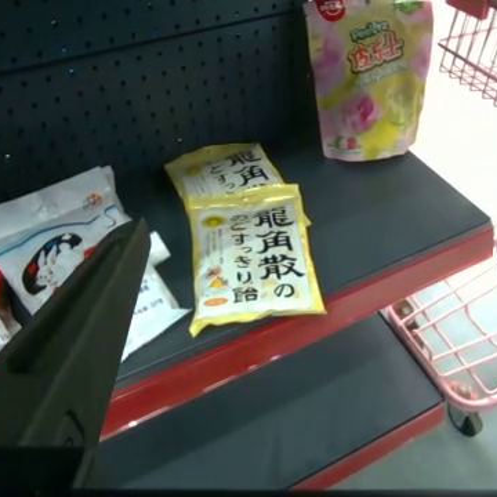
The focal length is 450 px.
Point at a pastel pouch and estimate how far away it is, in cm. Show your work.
Position in the image: (369, 33)
Endpoints: (314, 80), (424, 80)
Span in pixels = 424 - 314 = 110 px
Real span ≈ 14.6 cm
Distance from the camera = focal length · real span / span in pixels = 450 · 14.6 / 110 = 59.7 cm
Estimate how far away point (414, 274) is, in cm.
51.6
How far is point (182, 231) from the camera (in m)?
0.521
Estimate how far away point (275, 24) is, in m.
0.552
